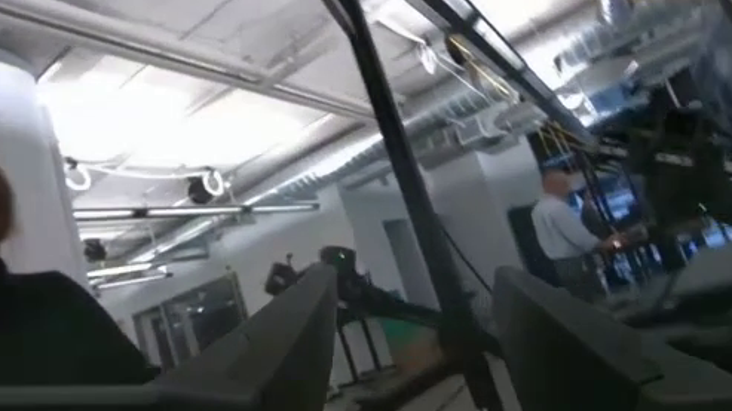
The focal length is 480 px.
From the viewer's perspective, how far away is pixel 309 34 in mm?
3424

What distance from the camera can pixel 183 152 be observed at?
430.3 centimetres

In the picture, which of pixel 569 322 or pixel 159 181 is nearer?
pixel 569 322

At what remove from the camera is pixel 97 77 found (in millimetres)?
2956

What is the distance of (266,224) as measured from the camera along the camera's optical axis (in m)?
5.305

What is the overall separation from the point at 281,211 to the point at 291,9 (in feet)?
8.613

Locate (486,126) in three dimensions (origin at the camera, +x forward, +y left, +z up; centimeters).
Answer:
(513.4, -129.4, 84.8)

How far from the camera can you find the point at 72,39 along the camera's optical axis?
8.002 feet

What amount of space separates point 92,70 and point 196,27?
66.2cm

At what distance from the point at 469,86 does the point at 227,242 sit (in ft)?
10.086

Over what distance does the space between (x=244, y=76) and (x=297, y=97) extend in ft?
1.897

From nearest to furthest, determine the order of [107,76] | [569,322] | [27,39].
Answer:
[569,322] → [27,39] → [107,76]

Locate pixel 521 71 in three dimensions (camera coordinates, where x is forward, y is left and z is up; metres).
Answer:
(3.576, -1.175, 1.007)

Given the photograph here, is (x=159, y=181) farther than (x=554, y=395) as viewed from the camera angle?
Yes

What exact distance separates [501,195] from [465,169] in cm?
46.0

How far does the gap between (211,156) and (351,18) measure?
13.287ft

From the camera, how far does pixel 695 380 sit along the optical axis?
0.058 metres

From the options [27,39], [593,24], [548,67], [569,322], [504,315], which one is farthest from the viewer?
[548,67]

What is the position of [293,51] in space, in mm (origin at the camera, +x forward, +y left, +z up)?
(3493, 527, 1124)

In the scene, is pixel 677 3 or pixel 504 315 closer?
pixel 504 315

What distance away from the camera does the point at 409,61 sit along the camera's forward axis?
4372 mm

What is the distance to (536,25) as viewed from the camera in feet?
13.611

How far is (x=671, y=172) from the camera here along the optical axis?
58.0 centimetres
